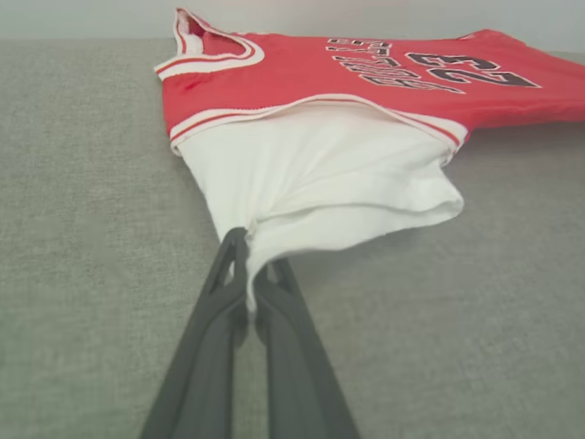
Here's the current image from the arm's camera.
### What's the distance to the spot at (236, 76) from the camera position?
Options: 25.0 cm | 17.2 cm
25.0 cm

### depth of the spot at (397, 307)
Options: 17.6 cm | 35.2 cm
17.6 cm

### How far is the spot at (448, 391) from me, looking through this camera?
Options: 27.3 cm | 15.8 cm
15.8 cm

